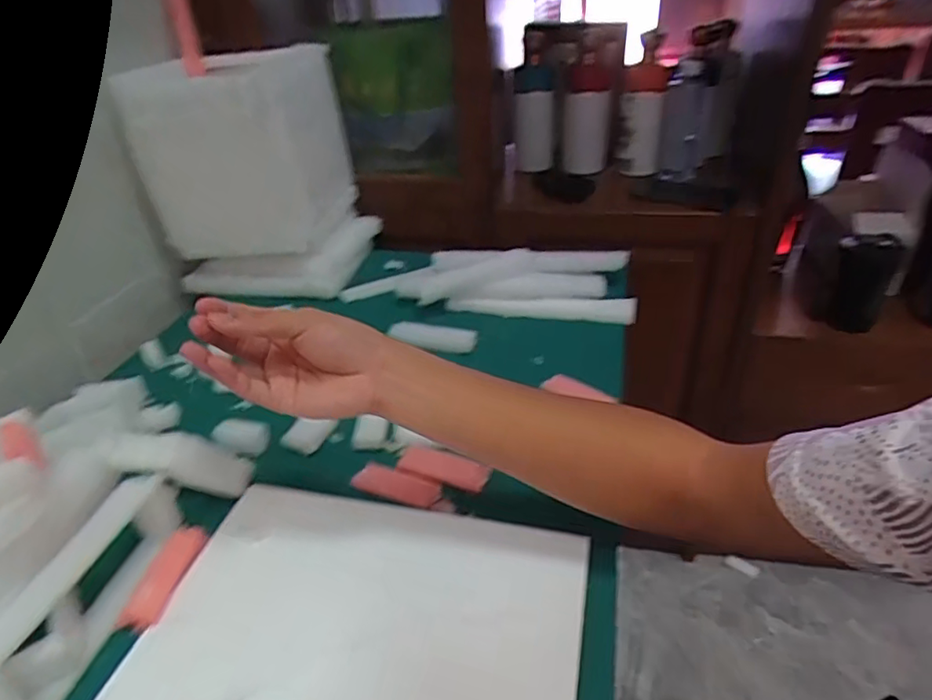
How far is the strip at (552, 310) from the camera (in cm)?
78.6
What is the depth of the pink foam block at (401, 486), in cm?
53.5
